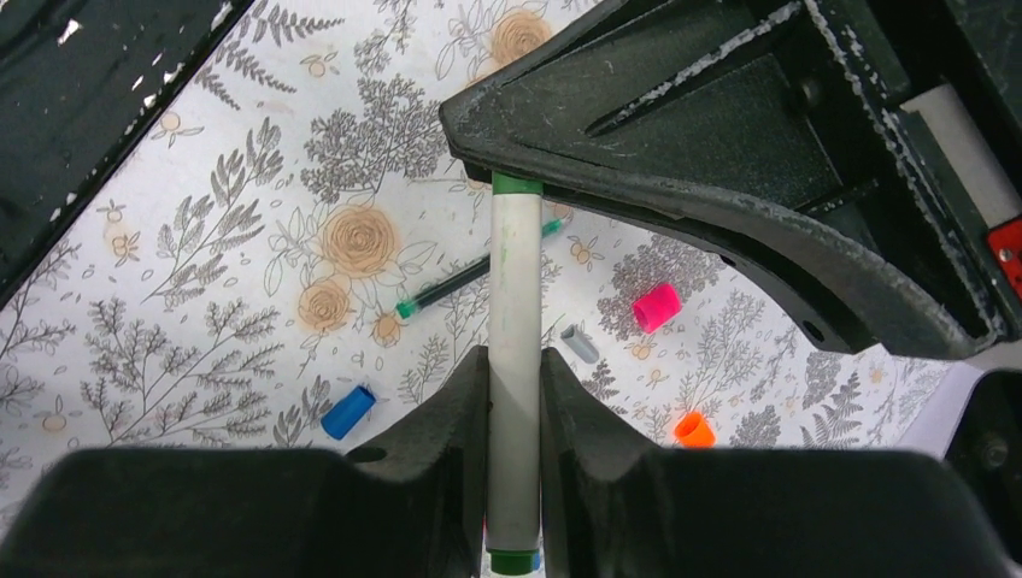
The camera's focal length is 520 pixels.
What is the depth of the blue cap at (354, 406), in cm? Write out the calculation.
Real span ≈ 3.3 cm
Endpoints: (326, 432), (370, 392)
Apparent span = √((370 - 326)² + (432 - 392)²) = 59 px
Distance from the camera = focal length · real span / apparent span = 520 · 3.3 / 59 = 29.1 cm
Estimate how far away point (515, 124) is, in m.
0.122
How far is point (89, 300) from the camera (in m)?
0.250
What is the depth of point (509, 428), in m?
0.125
